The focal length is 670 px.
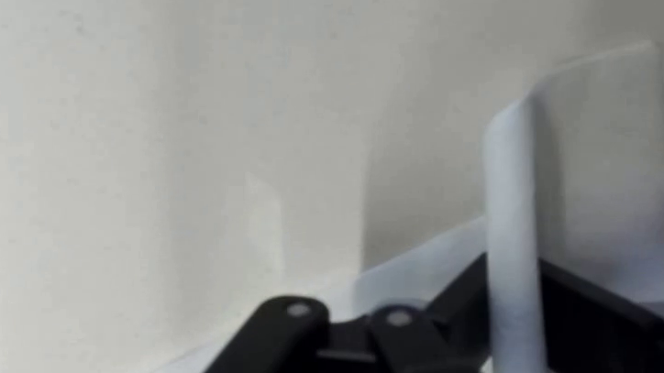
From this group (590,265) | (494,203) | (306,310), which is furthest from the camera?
(590,265)

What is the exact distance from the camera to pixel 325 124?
157 millimetres

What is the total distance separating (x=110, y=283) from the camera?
166 millimetres

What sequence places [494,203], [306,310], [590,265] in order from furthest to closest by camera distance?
[590,265] > [494,203] > [306,310]

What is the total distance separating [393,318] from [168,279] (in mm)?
66

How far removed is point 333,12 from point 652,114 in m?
0.080

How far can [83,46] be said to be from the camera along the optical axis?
152 millimetres

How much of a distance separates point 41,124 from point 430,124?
3.46 inches

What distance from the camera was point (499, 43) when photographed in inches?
6.02

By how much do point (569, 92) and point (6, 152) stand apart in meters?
0.130

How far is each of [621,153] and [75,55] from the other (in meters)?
0.128

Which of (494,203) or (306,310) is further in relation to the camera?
(494,203)

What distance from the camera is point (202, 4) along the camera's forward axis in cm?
15.0

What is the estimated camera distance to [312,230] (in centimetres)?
16.4

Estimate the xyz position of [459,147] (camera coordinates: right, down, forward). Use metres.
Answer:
(0.031, -0.009, 0.159)

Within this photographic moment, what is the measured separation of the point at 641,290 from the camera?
0.554 feet

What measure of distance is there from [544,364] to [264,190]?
75 millimetres

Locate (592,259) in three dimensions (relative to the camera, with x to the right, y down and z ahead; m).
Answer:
(0.067, 0.019, 0.168)

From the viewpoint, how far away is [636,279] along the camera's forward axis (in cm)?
16.8

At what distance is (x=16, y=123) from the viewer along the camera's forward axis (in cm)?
15.6

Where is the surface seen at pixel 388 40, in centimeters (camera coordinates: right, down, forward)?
(1.3, -3.3, 15.2)

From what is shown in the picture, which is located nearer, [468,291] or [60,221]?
[468,291]
